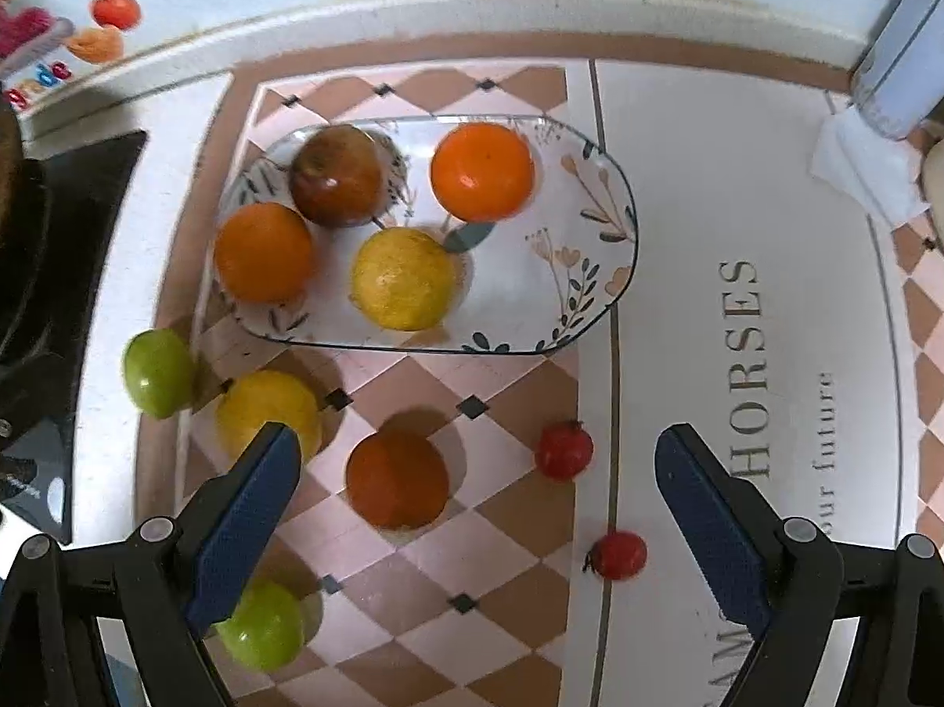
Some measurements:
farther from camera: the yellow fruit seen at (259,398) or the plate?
the plate
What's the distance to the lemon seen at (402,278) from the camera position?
around 9.6 inches
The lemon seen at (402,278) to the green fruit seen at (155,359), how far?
around 7.0 inches
